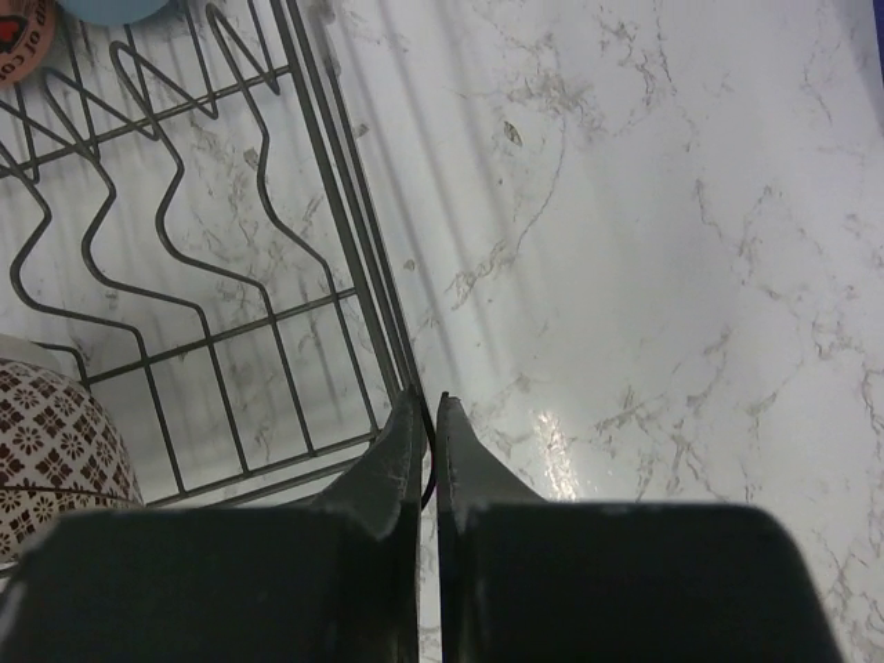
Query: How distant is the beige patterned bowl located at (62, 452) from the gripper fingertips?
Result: 10.9 centimetres
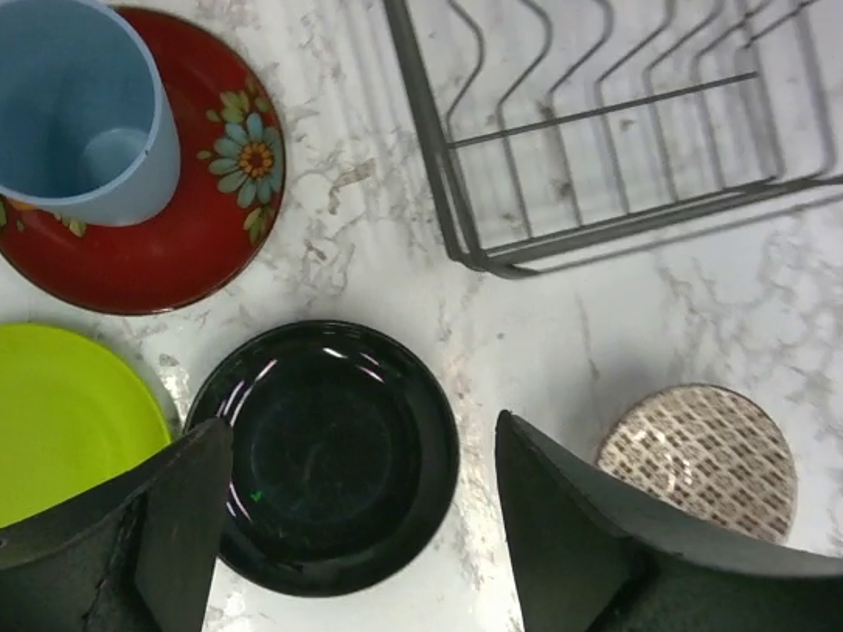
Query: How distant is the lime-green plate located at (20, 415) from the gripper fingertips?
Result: 25.0 centimetres
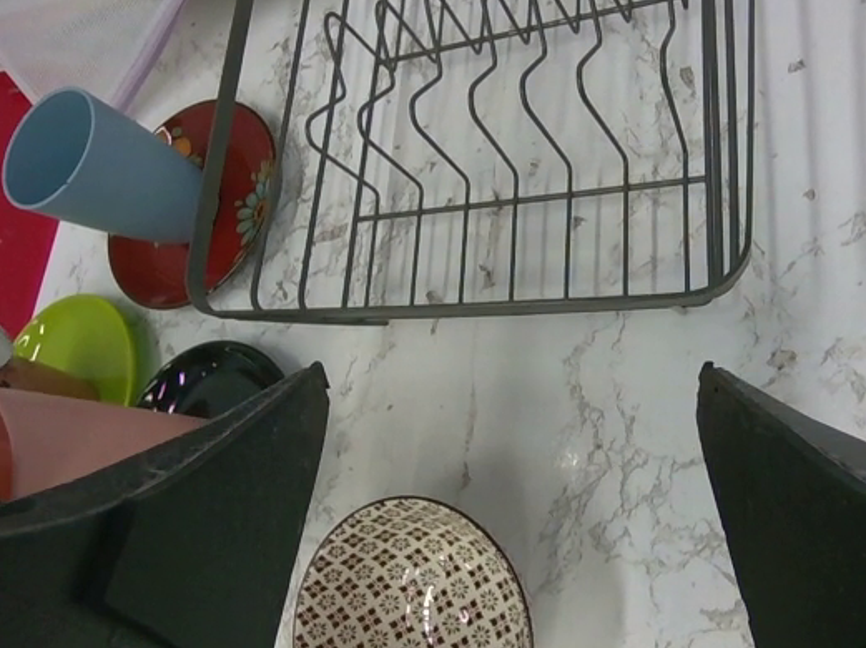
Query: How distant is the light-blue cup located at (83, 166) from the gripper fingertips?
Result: 33.3 centimetres
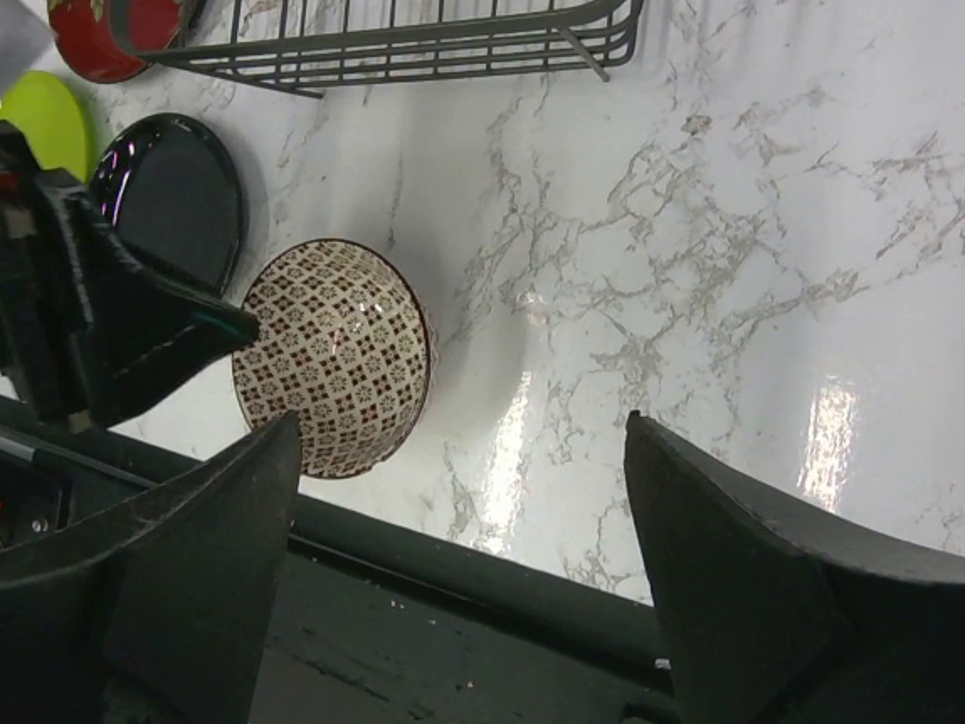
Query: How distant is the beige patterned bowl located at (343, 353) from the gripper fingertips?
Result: 16.4 centimetres
